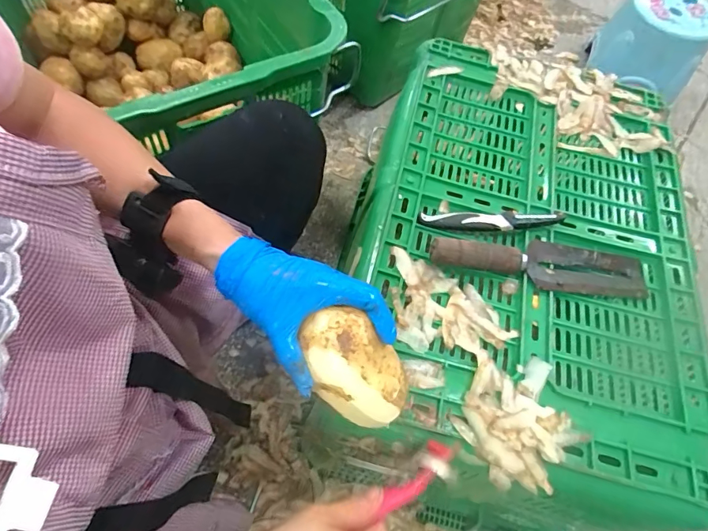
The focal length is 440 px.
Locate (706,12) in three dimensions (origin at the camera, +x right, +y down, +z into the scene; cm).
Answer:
(79.8, -57.4, 99.8)

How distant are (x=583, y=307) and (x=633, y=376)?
0.266 ft

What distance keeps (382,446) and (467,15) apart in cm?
122.2

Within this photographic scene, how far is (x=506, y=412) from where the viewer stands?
0.402m

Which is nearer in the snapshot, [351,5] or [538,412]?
[538,412]

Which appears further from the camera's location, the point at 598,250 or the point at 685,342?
the point at 598,250

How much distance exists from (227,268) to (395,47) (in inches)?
29.96

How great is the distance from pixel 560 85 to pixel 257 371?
0.643m

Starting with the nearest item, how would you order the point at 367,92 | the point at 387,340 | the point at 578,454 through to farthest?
the point at 387,340, the point at 578,454, the point at 367,92

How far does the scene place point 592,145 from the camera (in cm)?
59.7

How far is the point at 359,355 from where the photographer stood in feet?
1.090

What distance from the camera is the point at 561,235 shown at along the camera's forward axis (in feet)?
1.719

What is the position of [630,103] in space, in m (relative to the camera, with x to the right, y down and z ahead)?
(0.392, -0.229, 0.623)

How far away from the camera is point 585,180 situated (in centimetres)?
57.5

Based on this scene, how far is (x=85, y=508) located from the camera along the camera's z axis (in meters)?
0.291

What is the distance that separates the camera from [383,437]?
398mm

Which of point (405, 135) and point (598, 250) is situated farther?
point (405, 135)

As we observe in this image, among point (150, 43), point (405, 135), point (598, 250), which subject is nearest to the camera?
point (598, 250)

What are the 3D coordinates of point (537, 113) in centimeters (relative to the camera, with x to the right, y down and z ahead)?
(25.7, -21.3, 61.6)

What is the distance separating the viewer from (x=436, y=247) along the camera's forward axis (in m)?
0.466

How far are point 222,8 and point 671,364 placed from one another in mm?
994

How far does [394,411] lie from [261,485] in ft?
1.386

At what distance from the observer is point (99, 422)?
293mm
